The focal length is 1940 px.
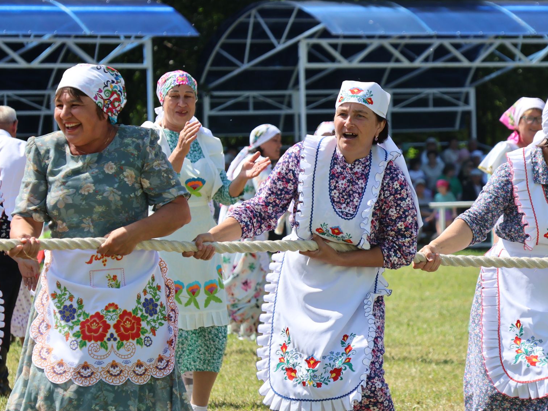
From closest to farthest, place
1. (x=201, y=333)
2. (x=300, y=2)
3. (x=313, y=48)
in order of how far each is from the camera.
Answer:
1. (x=201, y=333)
2. (x=300, y=2)
3. (x=313, y=48)

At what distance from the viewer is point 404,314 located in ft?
68.2

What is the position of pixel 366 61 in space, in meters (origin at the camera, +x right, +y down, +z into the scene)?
(1.99, -3.10, 41.68)

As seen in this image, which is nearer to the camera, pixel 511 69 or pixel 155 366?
pixel 155 366

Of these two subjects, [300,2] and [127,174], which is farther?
[300,2]

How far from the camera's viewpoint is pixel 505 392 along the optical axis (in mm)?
8668

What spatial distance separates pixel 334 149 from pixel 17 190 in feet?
18.7

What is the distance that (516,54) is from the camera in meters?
36.4

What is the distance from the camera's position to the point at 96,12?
3169 centimetres

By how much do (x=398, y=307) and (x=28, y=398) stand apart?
46.5 feet

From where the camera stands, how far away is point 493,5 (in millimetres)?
35896

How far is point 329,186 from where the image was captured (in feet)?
27.3

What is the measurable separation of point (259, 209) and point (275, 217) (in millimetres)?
107

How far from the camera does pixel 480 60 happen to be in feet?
129

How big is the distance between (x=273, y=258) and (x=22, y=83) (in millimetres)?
32227

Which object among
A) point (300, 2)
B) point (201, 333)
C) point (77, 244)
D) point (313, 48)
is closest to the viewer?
point (77, 244)

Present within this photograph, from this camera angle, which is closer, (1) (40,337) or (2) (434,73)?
(1) (40,337)

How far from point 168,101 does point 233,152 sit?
2762cm

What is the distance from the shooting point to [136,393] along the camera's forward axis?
7.92 meters

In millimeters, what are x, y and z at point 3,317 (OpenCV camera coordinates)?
(-1558, 648, 11173)

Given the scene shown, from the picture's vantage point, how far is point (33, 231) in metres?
8.05

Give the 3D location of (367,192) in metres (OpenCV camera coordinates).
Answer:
(0.40, -0.05, 8.29)

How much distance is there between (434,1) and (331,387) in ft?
94.8
